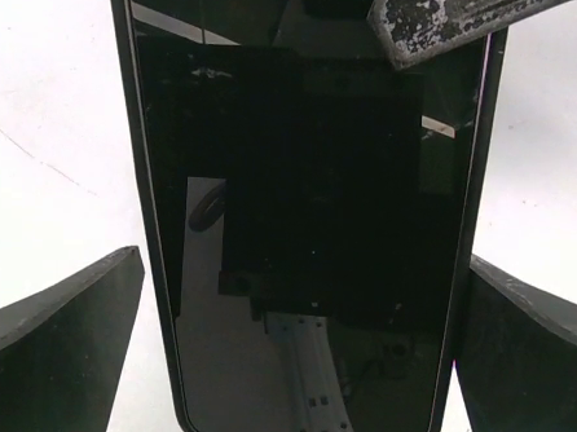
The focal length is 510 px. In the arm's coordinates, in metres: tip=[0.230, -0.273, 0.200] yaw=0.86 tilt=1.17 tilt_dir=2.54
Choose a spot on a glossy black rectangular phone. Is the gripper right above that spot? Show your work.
Glossy black rectangular phone: at (309, 172)
Where the gripper would land: (289, 262)
Gap right in the picture ≈ 0.016 m
Gap up in the picture ≈ 0.012 m
Picture right, in the arm's axes = (cos(yaw), sin(yaw)) = (cos(0.86), sin(0.86)) = (0.652, 0.758)
Picture up, in the arm's axes = (-sin(yaw), cos(yaw)) = (-0.758, 0.652)
Move = gap right × picture right + gap up × picture up = 0.016 × (0.652, 0.758) + 0.012 × (-0.758, 0.652) = (0.001, 0.020) m
Target = tip + move = (0.230, -0.273) + (0.001, 0.020) = (0.231, -0.253) m
Length of the move = √(0.001² + 0.020²) = 0.02002 m
Lined up (within 0.02 m)? 0.02002 ≥ 0.02, so no
